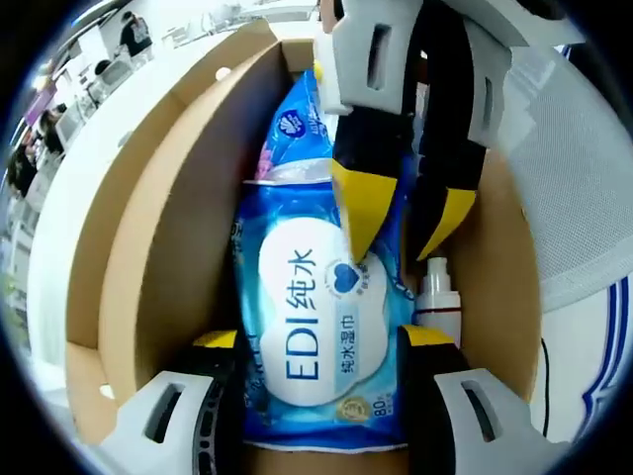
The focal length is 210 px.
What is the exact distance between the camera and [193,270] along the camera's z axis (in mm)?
80

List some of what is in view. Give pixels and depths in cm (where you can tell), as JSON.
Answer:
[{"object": "open cardboard shoe box", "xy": [168, 247], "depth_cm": 6.3}, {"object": "grey mesh chair", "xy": [584, 178]}, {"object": "white table", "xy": [79, 198]}, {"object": "white pump bottle", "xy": [438, 297], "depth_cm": 10.9}]

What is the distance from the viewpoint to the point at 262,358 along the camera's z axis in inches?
3.69

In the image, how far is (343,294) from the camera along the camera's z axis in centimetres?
10.8

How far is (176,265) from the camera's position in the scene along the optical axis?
68mm

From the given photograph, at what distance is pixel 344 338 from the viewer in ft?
0.328

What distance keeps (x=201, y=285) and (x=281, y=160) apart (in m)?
0.083

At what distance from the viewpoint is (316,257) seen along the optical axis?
0.377 feet

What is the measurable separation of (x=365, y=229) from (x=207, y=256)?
7.5 cm

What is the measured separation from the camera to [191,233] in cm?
7.7

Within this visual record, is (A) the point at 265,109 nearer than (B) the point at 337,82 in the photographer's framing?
No

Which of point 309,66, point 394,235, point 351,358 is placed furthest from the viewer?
point 309,66

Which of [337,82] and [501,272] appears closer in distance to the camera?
[337,82]

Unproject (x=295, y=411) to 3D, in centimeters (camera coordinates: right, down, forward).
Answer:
(-1.5, 9.3, 8.2)

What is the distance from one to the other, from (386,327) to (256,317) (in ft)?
0.232

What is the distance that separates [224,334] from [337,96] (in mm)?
111

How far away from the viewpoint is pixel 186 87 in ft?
0.523

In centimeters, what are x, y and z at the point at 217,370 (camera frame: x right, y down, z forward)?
(-4.2, 5.4, 6.3)
